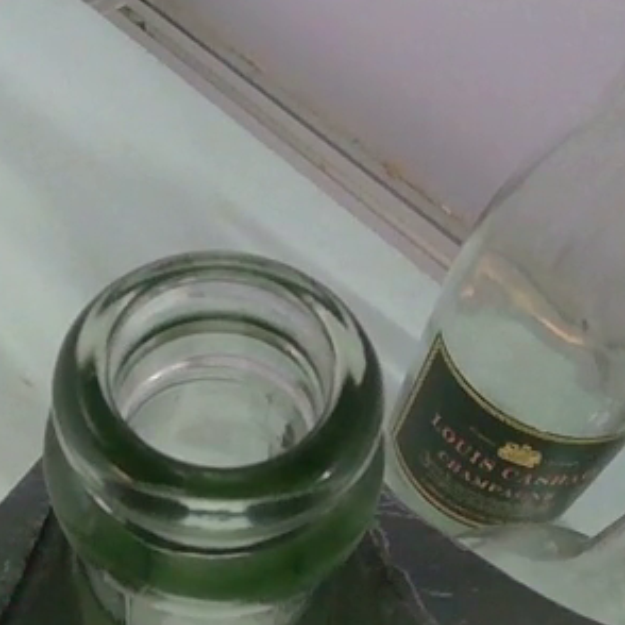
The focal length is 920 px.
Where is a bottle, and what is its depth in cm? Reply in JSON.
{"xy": [164, 507], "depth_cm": 8.0}
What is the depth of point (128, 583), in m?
0.088
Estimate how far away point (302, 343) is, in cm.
9.1
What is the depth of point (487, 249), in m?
0.282
